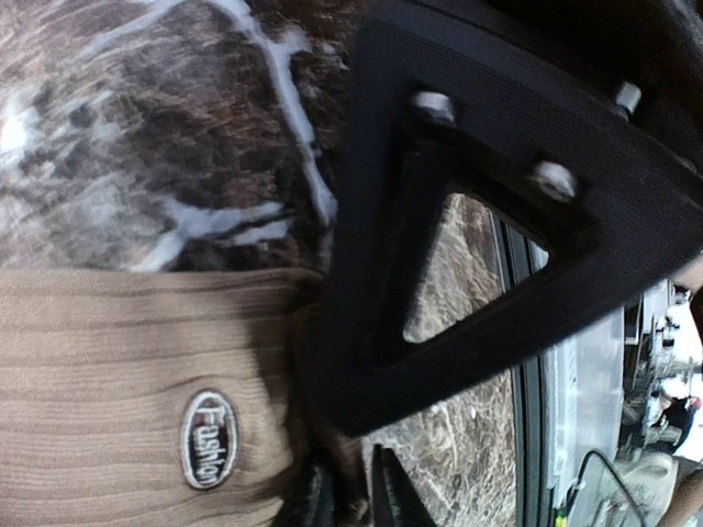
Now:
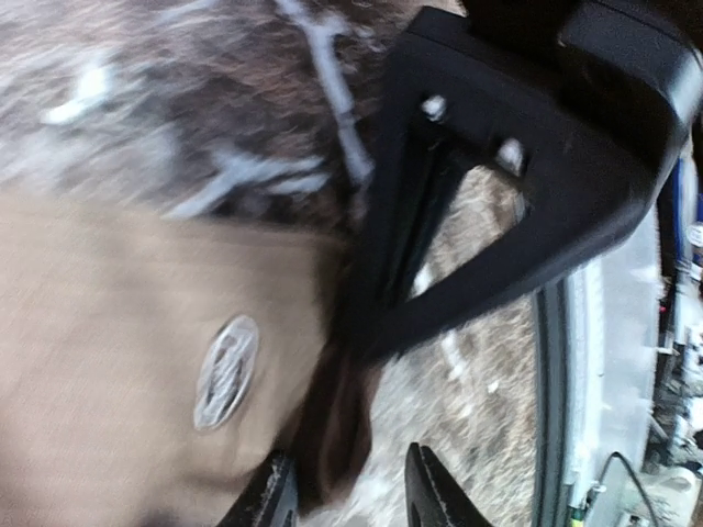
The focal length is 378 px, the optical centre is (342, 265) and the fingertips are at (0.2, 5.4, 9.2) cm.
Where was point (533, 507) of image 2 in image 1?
[516, 517]
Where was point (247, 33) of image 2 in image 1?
[193, 57]
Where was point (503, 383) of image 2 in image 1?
[484, 406]
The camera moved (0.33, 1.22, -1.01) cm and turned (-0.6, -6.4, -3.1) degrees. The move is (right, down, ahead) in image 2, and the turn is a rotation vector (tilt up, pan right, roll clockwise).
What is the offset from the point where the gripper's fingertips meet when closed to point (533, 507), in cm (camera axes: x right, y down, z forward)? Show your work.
In image 1: (516, 517)
Lens distortion: too large to triangulate
Depth by eye ≈ 20.0 cm
Right of the camera ≈ 13.2 cm
Down from the camera ≈ 16.8 cm
From the fingertips = (right, down, depth) - fingertips = (13.2, 16.8, 20.0) - (0.2, 5.4, 9.2) = (13.0, 11.4, 10.8) cm
Would closing now pinch that exact spot? no
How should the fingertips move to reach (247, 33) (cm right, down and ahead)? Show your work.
In image 1: (193, 57)
Lens distortion: too large to triangulate
Depth by eye ≈ 9.1 cm
Right of the camera ≈ -2.7 cm
Down from the camera ≈ -6.6 cm
From the fingertips = (right, down, depth) - fingertips = (-2.7, -6.6, 9.1) - (0.2, 5.4, 9.2) = (-2.9, -12.0, -0.1) cm
Would closing now pinch that exact spot? no
